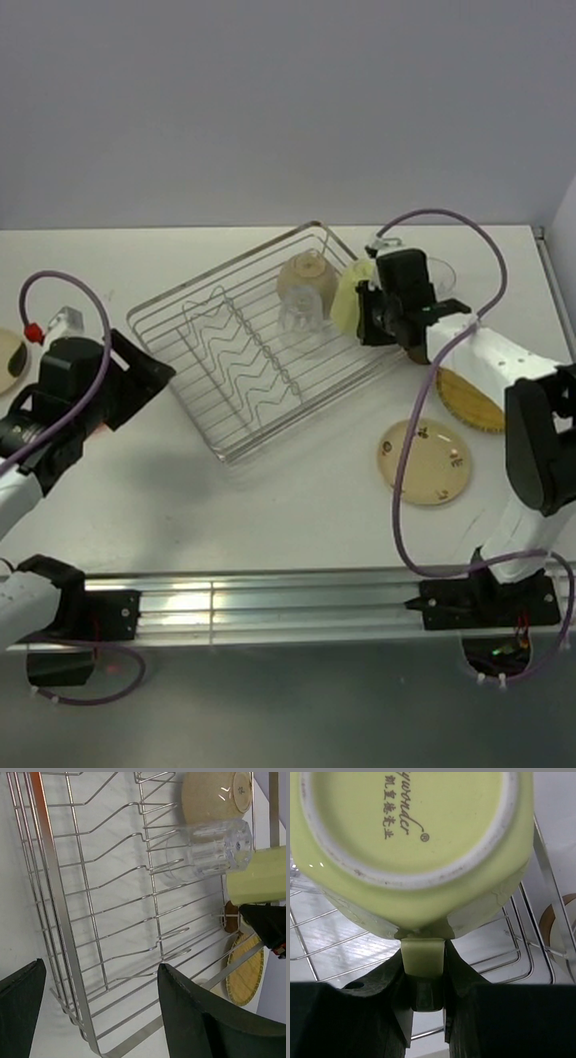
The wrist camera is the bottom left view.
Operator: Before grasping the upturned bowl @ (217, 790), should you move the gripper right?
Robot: yes
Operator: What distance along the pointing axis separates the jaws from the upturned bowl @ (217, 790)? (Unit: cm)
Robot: approx. 30.7 centimetres
